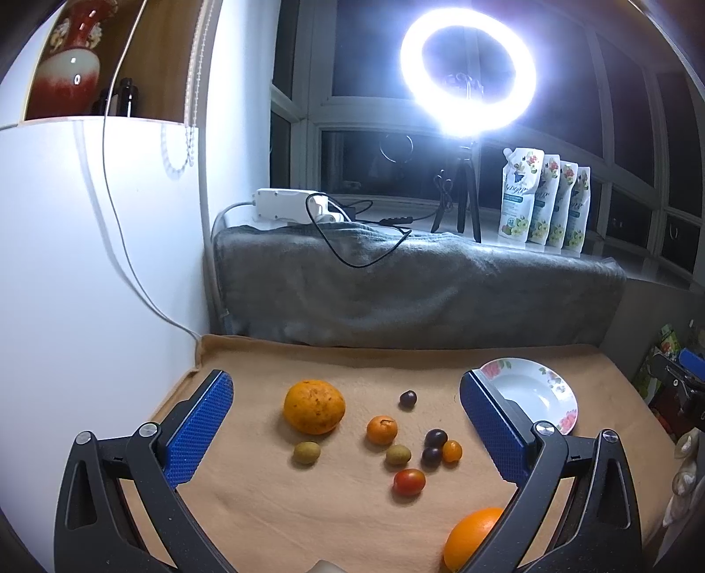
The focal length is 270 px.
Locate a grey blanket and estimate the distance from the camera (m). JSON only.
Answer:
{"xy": [418, 286], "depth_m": 0.393}

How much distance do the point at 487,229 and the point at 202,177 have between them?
65.7cm

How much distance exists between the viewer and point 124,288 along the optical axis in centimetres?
23.5

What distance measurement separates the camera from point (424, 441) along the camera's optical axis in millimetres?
287

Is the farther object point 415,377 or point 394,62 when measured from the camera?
point 394,62

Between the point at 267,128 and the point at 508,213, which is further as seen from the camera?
the point at 267,128

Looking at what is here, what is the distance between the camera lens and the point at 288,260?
0.406m

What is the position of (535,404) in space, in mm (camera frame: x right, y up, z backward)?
(286, -170, -312)

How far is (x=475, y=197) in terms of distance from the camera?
44.4 cm

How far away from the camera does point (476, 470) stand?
0.779 feet

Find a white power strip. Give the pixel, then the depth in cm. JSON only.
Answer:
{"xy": [286, 205], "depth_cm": 40.6}

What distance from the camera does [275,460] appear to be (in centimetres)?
25.8

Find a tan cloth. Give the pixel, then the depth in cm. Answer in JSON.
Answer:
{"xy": [273, 507], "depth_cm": 20.2}

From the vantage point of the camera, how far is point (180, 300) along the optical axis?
35.3cm

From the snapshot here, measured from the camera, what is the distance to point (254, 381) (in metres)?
0.377

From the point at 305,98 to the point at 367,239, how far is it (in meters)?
0.900

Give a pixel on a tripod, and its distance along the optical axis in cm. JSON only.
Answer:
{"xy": [462, 189], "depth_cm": 45.5}

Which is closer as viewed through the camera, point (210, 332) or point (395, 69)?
point (210, 332)

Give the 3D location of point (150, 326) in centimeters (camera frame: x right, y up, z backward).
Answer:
(-25.8, -4.5, -28.4)

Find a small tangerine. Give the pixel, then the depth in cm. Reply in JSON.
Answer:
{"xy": [382, 429], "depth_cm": 28.0}

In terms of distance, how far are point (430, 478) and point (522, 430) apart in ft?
0.802

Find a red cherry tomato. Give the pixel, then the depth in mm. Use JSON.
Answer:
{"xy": [410, 481], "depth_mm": 216}

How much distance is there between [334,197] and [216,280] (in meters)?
0.808
